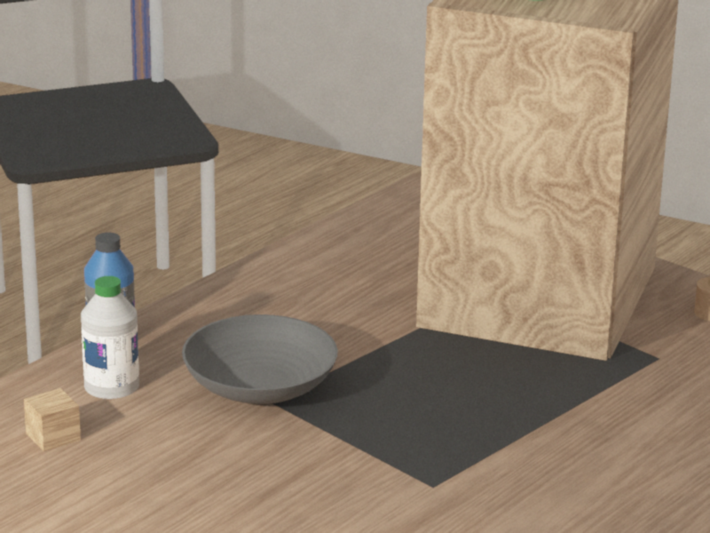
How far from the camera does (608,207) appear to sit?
2477mm

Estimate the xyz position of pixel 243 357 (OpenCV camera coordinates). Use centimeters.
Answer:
(-13.4, 11.0, 254.2)

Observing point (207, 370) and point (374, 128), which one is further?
point (374, 128)

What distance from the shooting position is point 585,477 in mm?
2328

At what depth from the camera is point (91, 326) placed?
242.7 centimetres

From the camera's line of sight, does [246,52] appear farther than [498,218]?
Yes

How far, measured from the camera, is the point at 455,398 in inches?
97.54

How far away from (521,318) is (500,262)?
0.08 meters

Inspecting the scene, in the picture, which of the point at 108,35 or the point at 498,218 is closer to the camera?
the point at 498,218

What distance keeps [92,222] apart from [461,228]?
2597 millimetres

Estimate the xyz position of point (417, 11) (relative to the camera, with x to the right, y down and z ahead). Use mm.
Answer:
(154, -628, 5186)

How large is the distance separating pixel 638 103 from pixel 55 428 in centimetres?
77.2

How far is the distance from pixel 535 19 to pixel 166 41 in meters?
3.23

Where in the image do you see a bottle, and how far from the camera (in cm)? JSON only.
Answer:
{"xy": [110, 342], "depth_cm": 243.1}

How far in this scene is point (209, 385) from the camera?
7.937 feet

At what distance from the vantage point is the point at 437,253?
2579 mm

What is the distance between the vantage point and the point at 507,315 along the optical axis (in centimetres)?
258.4

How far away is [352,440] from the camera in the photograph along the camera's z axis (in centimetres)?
239.0
